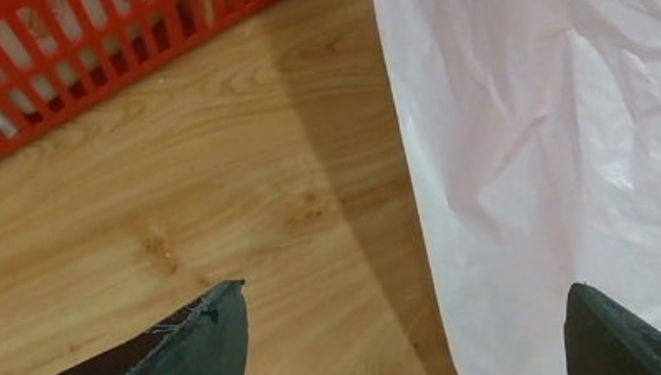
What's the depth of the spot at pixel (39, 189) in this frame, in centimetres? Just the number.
44.3
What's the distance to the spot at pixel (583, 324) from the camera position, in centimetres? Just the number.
12.9
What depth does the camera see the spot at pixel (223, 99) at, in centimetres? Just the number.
46.4
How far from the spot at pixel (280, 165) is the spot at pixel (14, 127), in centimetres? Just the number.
15.1
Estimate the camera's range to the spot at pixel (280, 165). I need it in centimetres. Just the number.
44.2
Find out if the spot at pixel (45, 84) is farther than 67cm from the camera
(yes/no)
No
